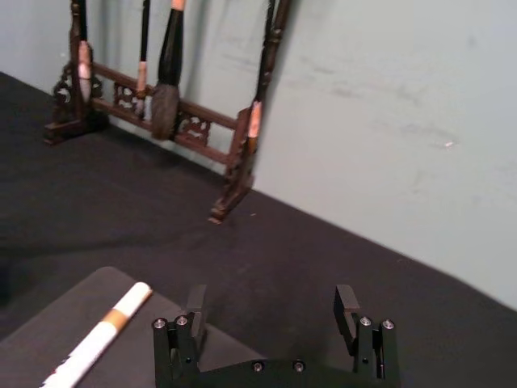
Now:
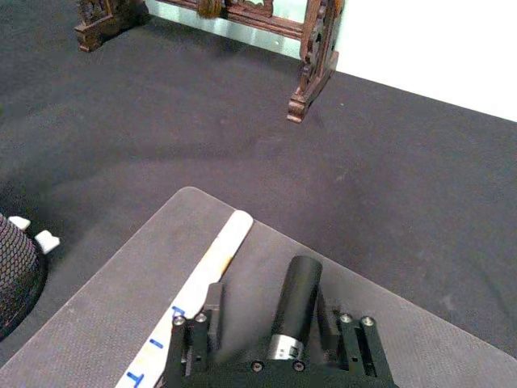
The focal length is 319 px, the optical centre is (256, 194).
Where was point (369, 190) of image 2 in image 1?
[263, 282]
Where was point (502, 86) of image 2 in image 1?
[363, 215]
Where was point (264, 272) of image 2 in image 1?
hidden
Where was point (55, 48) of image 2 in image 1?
[21, 138]
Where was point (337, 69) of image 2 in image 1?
[252, 188]
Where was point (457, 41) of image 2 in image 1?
[332, 181]
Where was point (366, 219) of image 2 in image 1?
[257, 304]
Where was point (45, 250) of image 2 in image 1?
out of view
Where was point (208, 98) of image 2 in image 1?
[147, 197]
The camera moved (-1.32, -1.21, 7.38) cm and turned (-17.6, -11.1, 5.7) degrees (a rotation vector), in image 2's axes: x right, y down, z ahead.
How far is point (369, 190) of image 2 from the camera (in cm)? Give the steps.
In image 1: (263, 282)
Lens distortion: small
Without the rotation = (263, 282) rotated by (17.6, 11.1, -5.7) degrees = (329, 178)
Disparity in x = 329 - 369 = -40 px
Pixels from centre = 329 - 256 = 73 px
Depth = (focal length · move right - pixels from centre · move ahead) / disparity = (319 · (-1.32) - 73 · 7.38) / (-40) = (-421.08 - 538.74) / (-40) = -959.82 / (-40) = 24.0 cm
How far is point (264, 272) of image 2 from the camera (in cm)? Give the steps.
In image 1: hidden, so can't triangulate
Estimated depth ≈ 19.4 cm
